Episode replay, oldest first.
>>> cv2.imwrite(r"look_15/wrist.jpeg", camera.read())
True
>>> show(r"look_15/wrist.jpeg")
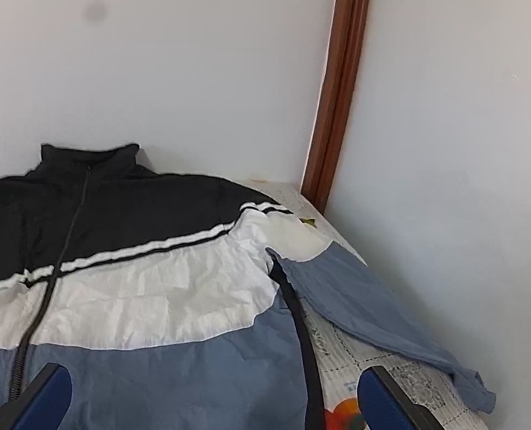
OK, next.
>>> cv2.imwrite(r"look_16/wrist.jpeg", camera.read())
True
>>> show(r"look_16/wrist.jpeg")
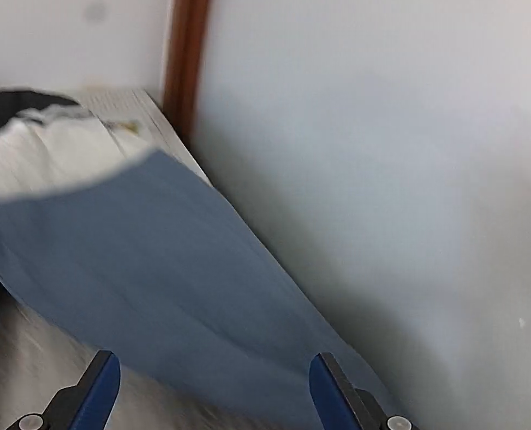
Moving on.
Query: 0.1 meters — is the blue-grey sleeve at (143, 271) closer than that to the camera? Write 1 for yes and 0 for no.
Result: 0
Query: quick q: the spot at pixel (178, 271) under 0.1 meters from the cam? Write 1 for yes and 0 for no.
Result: 0
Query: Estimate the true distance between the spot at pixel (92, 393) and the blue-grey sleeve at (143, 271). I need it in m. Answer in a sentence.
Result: The segment joining the spot at pixel (92, 393) and the blue-grey sleeve at (143, 271) has a length of 0.141 meters.
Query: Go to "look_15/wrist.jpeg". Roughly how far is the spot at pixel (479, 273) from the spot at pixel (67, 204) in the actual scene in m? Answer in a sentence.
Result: The distance from the spot at pixel (479, 273) to the spot at pixel (67, 204) is 0.687 meters.
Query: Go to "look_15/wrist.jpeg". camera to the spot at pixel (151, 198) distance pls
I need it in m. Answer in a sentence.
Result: In camera coordinates, the spot at pixel (151, 198) has a depth of 0.576 meters.
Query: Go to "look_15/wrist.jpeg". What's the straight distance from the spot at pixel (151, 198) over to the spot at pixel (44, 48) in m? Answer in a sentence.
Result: The spot at pixel (151, 198) and the spot at pixel (44, 48) are 0.372 meters apart.
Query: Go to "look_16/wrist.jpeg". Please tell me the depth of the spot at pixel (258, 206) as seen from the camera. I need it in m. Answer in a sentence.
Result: Along the camera's viewing axis, the spot at pixel (258, 206) is 0.423 meters out.
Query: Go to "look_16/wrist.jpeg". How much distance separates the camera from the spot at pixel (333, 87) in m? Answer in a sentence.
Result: By my estimate, the spot at pixel (333, 87) is 0.291 meters from the camera.
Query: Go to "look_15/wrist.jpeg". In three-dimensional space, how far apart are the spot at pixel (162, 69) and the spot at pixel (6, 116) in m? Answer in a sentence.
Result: The vector from the spot at pixel (162, 69) to the spot at pixel (6, 116) has a length of 0.324 meters.
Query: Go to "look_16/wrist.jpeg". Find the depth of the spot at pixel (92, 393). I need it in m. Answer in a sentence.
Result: Looking through the camera, the spot at pixel (92, 393) is about 0.072 meters away.
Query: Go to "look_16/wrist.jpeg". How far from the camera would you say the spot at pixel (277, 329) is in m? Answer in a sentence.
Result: The range from the camera to the spot at pixel (277, 329) is 0.204 meters.
